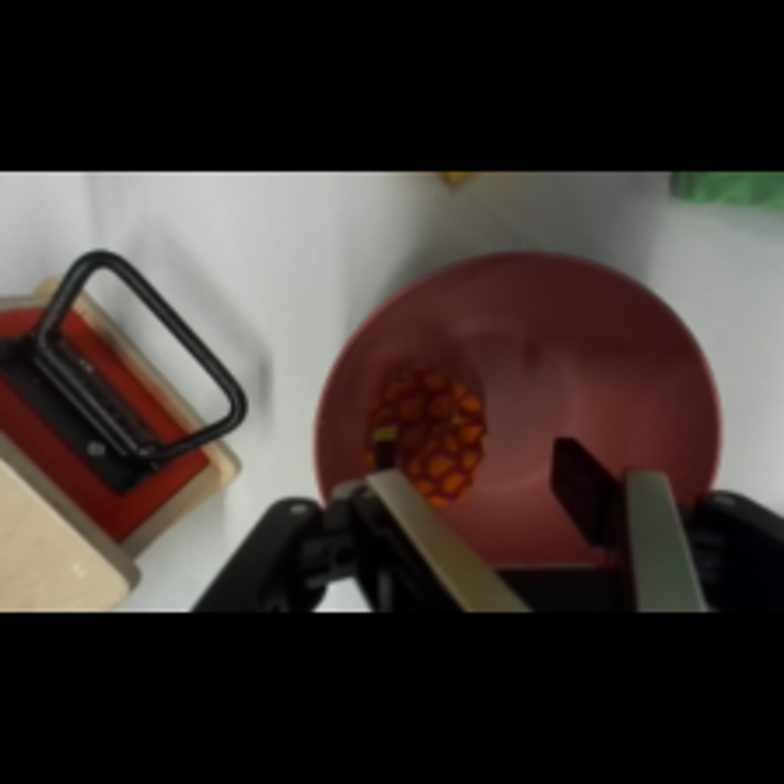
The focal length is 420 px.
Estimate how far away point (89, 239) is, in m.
0.235
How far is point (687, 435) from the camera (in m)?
0.187
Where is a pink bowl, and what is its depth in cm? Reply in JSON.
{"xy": [554, 348], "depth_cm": 22.1}
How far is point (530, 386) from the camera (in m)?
0.231
